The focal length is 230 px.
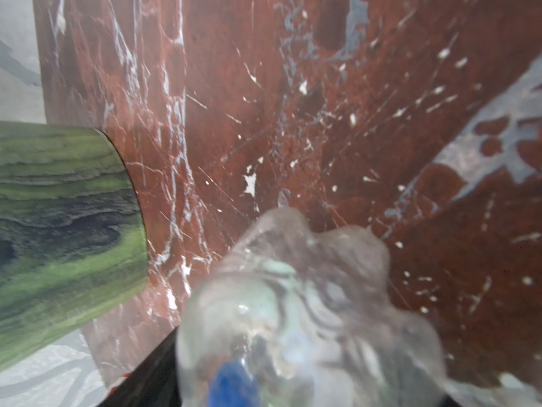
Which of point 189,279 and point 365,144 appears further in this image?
point 189,279

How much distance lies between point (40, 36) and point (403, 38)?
1.410ft

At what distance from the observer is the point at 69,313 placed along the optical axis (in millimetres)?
194

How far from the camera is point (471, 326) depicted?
7.4 centimetres

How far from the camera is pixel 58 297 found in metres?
0.18

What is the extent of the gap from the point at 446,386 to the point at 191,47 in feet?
0.62

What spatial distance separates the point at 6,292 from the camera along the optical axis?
155 millimetres

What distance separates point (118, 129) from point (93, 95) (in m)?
0.06

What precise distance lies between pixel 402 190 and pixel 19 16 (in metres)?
0.51

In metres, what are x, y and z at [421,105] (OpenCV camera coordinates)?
(0.048, -0.029, 0.072)

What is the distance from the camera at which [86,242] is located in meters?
0.19

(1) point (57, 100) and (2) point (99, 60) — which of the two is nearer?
(2) point (99, 60)

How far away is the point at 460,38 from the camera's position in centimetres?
6.3

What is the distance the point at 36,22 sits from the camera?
0.29 metres

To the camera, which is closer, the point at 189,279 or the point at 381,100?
the point at 381,100

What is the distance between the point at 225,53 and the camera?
0.384ft

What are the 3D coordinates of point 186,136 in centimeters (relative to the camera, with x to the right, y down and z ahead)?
(-5.5, -4.1, 15.1)
